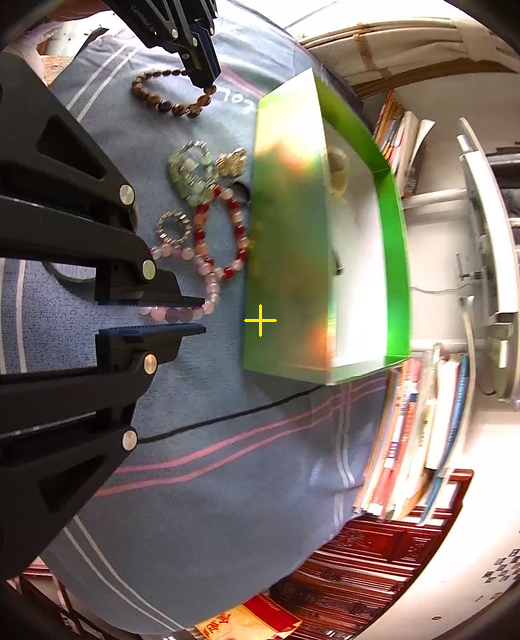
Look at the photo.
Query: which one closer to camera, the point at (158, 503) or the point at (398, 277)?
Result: point at (158, 503)
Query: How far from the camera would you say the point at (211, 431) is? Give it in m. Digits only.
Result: 0.156
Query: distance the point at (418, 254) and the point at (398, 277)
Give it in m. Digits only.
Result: 0.360
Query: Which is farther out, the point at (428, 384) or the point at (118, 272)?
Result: point at (428, 384)
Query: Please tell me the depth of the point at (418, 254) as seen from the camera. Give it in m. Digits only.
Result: 0.526
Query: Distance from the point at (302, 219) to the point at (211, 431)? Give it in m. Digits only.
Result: 0.152
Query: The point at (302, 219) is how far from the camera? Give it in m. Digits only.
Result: 0.141
